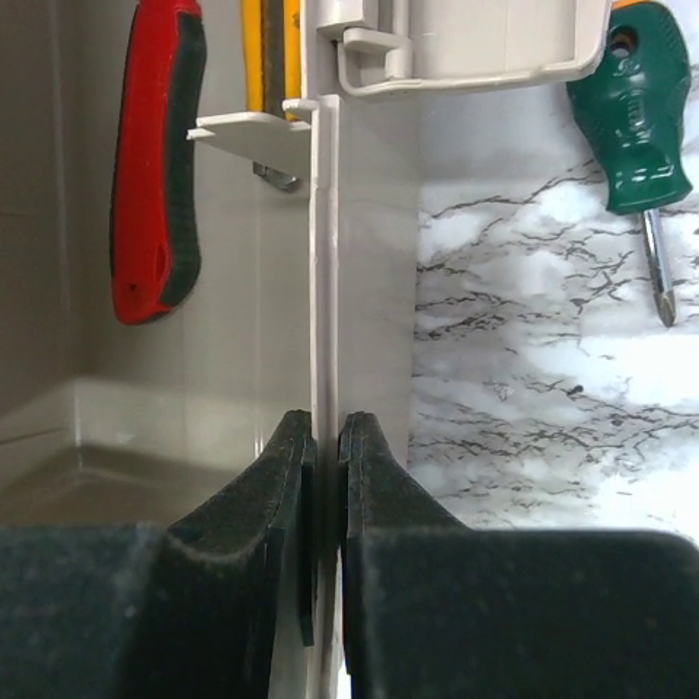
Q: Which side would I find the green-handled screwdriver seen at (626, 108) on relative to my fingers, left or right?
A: right
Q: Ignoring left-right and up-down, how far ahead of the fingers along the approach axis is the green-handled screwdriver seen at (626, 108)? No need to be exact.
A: around 8 centimeters
